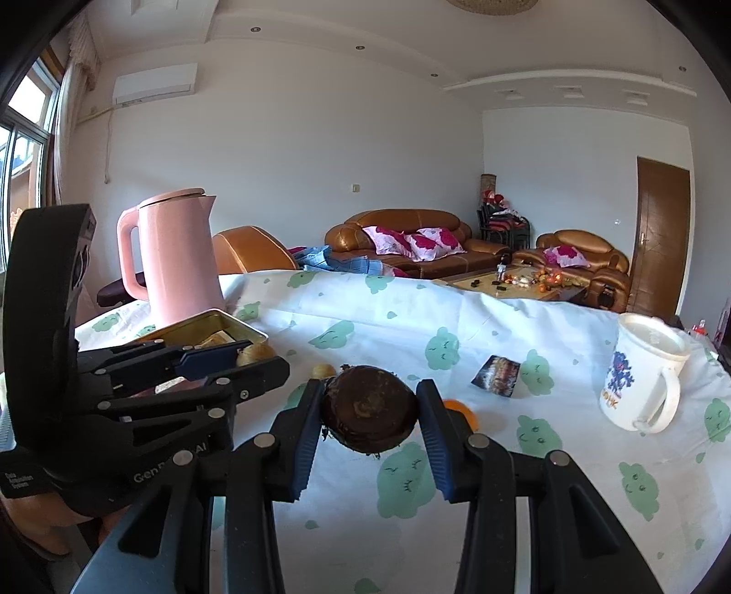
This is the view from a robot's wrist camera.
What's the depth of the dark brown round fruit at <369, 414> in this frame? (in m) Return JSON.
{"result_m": 0.10}

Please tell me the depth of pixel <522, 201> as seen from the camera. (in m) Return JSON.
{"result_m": 3.55}

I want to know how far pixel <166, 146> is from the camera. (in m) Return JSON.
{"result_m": 1.60}

